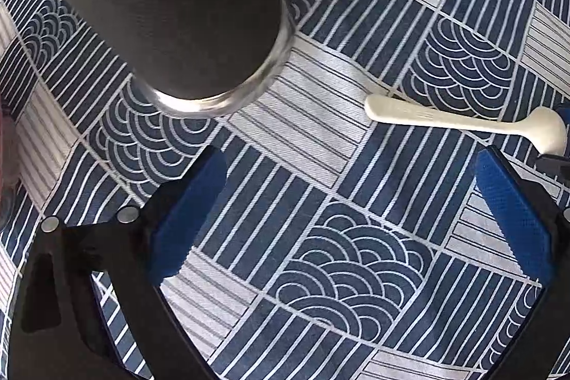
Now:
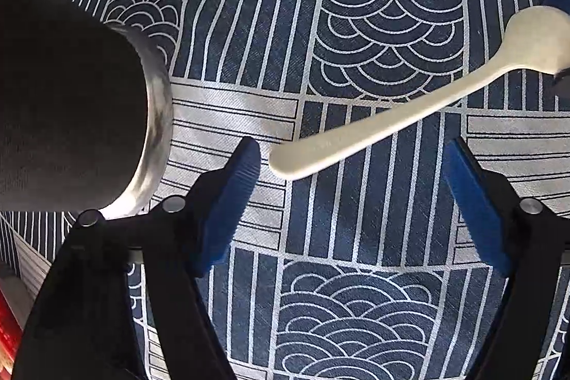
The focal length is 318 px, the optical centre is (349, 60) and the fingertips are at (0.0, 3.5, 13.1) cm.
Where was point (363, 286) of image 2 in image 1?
[380, 240]
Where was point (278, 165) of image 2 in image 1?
[372, 107]
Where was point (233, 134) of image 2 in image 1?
[333, 93]
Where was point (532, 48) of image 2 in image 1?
[537, 130]
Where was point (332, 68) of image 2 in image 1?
[419, 81]
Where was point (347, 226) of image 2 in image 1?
[391, 187]
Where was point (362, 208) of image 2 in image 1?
[405, 177]
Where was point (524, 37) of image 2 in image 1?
[537, 122]
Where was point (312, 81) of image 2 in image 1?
[403, 83]
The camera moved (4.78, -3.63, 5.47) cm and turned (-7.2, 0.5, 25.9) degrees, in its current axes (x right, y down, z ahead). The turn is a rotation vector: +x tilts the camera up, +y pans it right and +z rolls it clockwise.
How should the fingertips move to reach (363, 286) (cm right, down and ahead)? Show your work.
In image 1: (380, 240)
Lens distortion: too large to triangulate
Depth ≈ 11.5 cm
Right of the camera ≈ 0.6 cm
Down from the camera ≈ 10.0 cm
Offset = (right, down, depth) − fingertips = (0.6, 10.0, 11.5) − (0.0, 3.5, 13.1) = (0.6, 6.5, -1.6) cm
Between the fingers? no
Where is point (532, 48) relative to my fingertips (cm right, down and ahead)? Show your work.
In image 1: (537, 130)
Lens distortion: too large to triangulate
Depth ≈ 11.3 cm
Right of the camera ≈ 7.4 cm
Down from the camera ≈ -0.5 cm
Offset = (right, down, depth) − fingertips = (7.4, -0.5, 11.3) − (0.0, 3.5, 13.1) = (7.4, -4.0, -1.8) cm
Between the fingers? no
